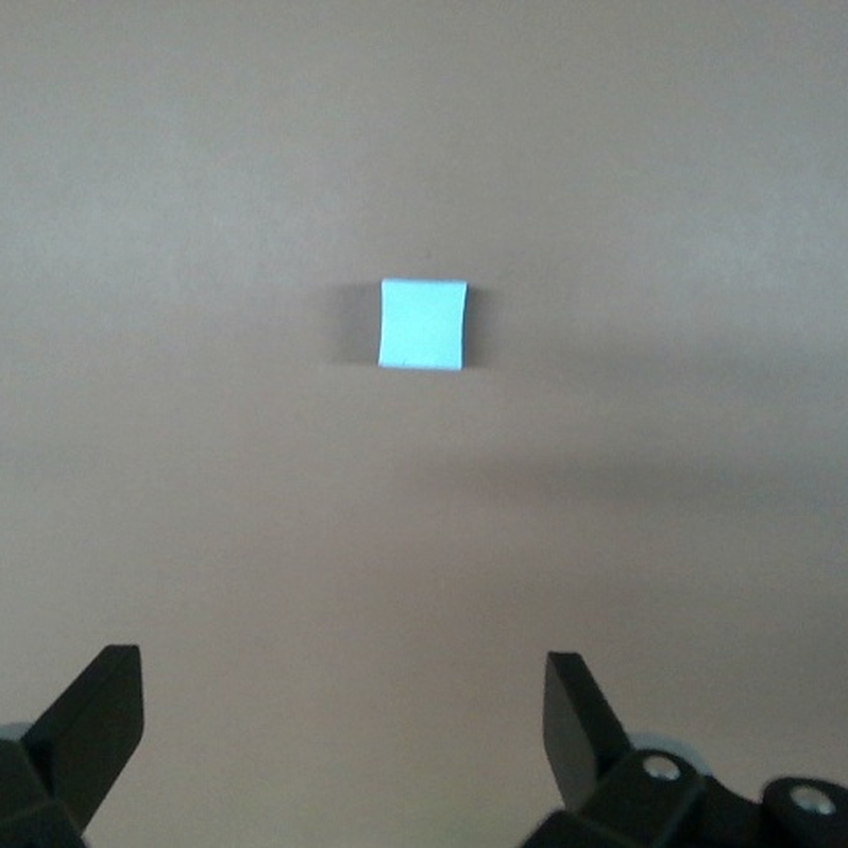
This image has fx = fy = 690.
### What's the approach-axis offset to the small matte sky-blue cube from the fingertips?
0.333 m ahead.

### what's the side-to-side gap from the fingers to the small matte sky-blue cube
Estimate: 0.035 m right.

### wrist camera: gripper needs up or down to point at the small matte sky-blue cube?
Up, as the camera sees it.

